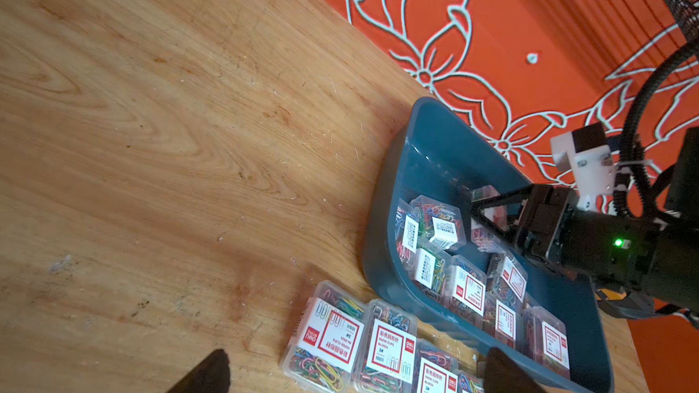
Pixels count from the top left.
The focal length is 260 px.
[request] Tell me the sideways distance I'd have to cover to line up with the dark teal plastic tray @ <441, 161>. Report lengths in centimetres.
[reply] Measured sideways from the fingers, the position of the dark teal plastic tray @ <441, 161> is 12.6 centimetres to the right.
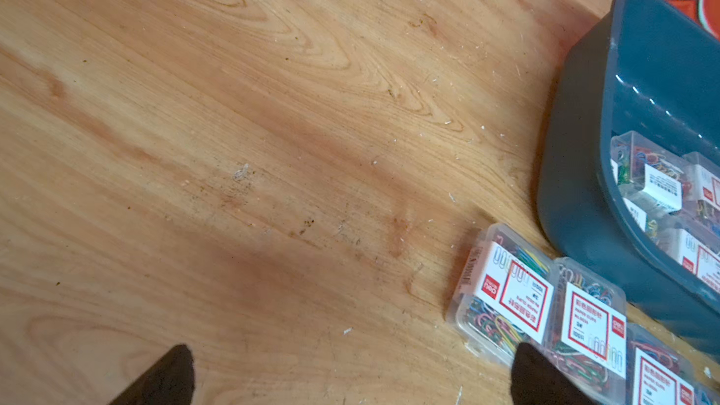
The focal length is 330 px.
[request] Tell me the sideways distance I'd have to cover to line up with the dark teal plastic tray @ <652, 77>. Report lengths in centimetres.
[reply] Measured sideways from the fingers, the position of the dark teal plastic tray @ <652, 77> is 30.0 centimetres to the right.
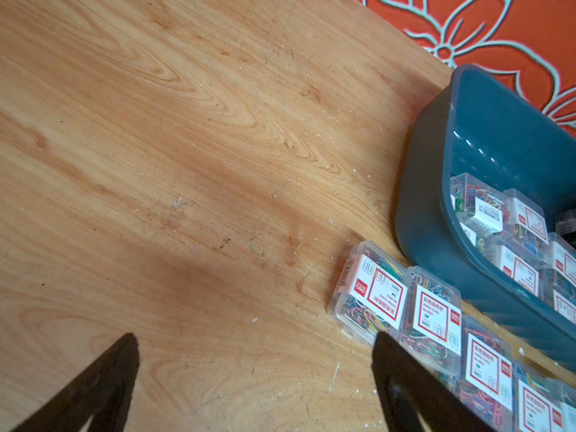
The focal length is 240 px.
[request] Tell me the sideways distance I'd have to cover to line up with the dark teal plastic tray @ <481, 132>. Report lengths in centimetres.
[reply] Measured sideways from the fingers, the position of the dark teal plastic tray @ <481, 132> is 30.2 centimetres to the right.
